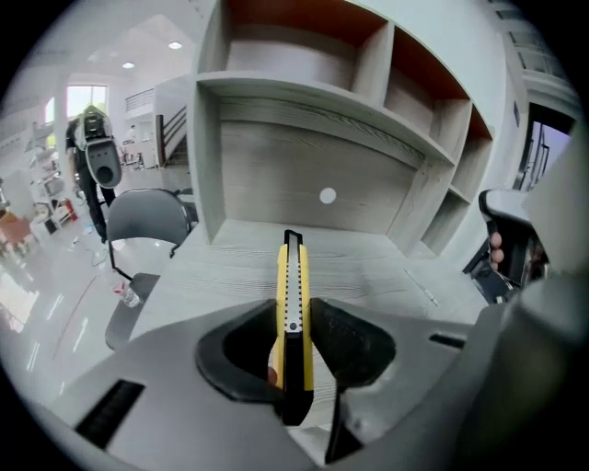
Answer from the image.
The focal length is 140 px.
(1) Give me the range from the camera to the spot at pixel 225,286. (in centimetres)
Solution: 23.4 centimetres
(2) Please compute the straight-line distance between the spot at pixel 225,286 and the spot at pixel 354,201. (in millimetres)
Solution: 430 millimetres
